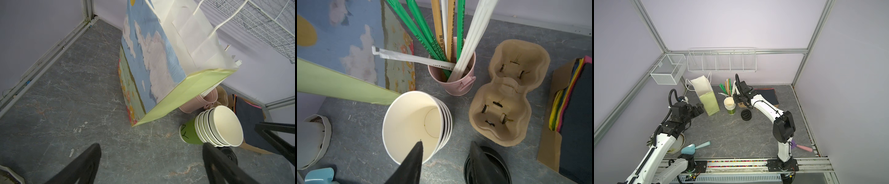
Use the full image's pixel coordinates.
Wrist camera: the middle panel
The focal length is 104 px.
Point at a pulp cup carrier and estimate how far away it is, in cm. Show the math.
Pixel: (504, 95)
Edge pixels: (491, 140), (524, 41)
Apparent span = √((524 − 491)² + (140 − 41)²) = 104 px
True span ≈ 21.4 cm
Distance from the camera = focal length × true span / apparent span = 104 × 21.4 / 104 = 21.4 cm
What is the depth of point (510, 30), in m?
0.308
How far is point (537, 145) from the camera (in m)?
0.229
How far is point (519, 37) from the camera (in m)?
0.298
